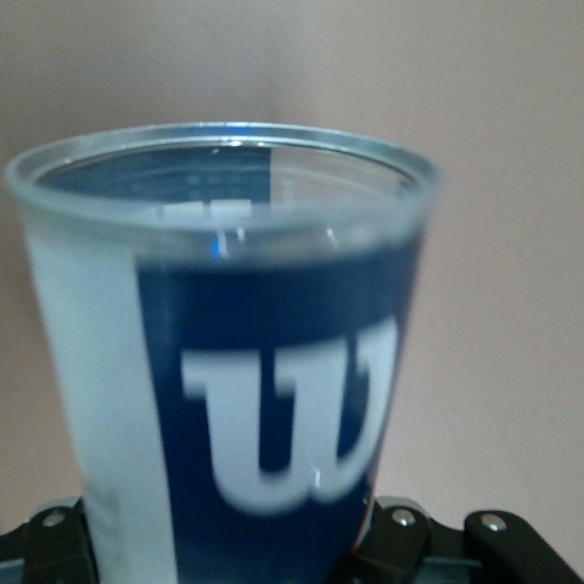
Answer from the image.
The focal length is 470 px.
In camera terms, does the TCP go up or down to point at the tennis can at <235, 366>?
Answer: up
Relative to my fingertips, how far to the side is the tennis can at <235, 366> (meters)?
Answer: right: 0.006 metres
